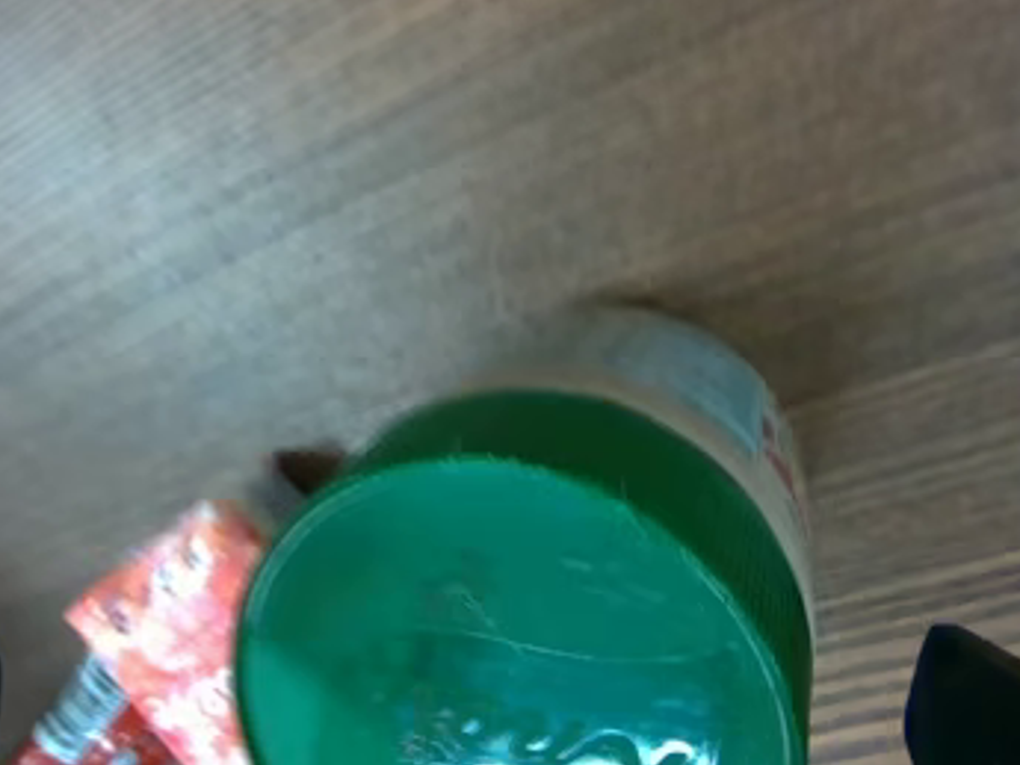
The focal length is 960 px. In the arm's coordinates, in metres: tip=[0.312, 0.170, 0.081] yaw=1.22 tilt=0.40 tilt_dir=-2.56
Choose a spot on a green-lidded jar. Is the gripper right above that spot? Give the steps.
Green-lidded jar: pixel (530, 636)
Where the gripper would land: (474, 632)
Offset right in the image ≈ 0.006 m
Offset up in the image ≈ 0.000 m
Image right, in the arm's axes = (cos(yaw), sin(yaw)) = (cos(1.22), sin(1.22)) = (0.344, 0.939)
Image up, in the arm's axes = (-sin(yaw), cos(yaw)) = (-0.939, 0.344)
Move = offset right × image right + offset up × image up = 0.006 × (0.344, 0.939) + 0.000 × (-0.939, 0.344) = (0.002, 0.006) m
Goal = tip + move = (0.312, 0.170) + (0.002, 0.006) = (0.314, 0.176) m
Distance to move = √(0.002² + 0.006²) = 0.006 m
Lined up (within 0.02 m)? 0.006 < 0.02, so yes
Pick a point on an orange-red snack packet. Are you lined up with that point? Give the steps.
Orange-red snack packet: pixel (155, 618)
Where the gripper would land: (474, 632)
Offset right in the image ≈ -0.084 m
Offset up in the image ≈ -0.042 m
Image right, in the arm's axes = (cos(yaw), sin(yaw)) = (cos(1.22), sin(1.22)) = (0.344, 0.939)
Image up, in the arm's axes = (-sin(yaw), cos(yaw)) = (-0.939, 0.344)
Move = offset right × image right + offset up × image up = -0.084 × (0.344, 0.939) + (-0.042) × (-0.939, 0.344) = (0.011, -0.093) m
Goal = tip + move = (0.312, 0.170) + (0.011, -0.093) = (0.323, 0.077) m
Distance to move = √(0.011² + (-0.093)²) = 0.094 m
Lined up (within 0.02 m)? 0.094 ≥ 0.02, so no
